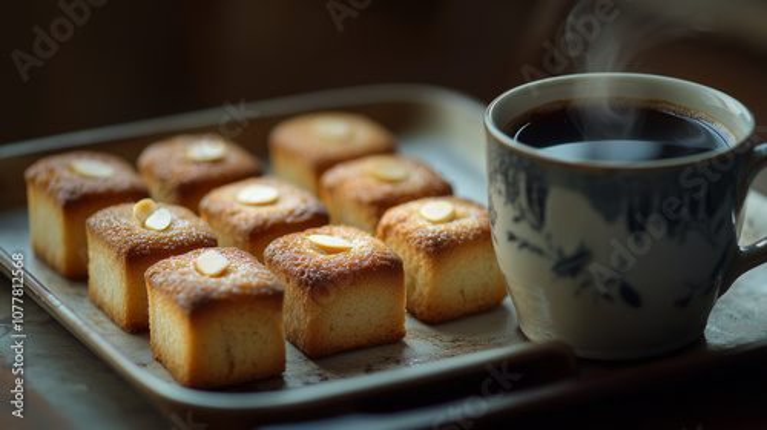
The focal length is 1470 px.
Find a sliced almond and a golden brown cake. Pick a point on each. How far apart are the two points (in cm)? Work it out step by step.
Sliced almond: at (330, 243), depth ≈ 48.3 cm
Golden brown cake: at (215, 318), depth ≈ 43.9 cm
Offset across the image ≈ 3.9 cm
Depth offset = 48.3 − 43.9 = 4.4 cm
Distance = √(offset across the image² + depth offset²) = √(3.9² + 4.4²) = 5.9 cm
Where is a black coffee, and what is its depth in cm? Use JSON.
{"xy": [617, 131], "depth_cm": 45.3}
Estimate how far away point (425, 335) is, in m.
0.48
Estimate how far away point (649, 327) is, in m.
0.43
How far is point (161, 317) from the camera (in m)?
0.46
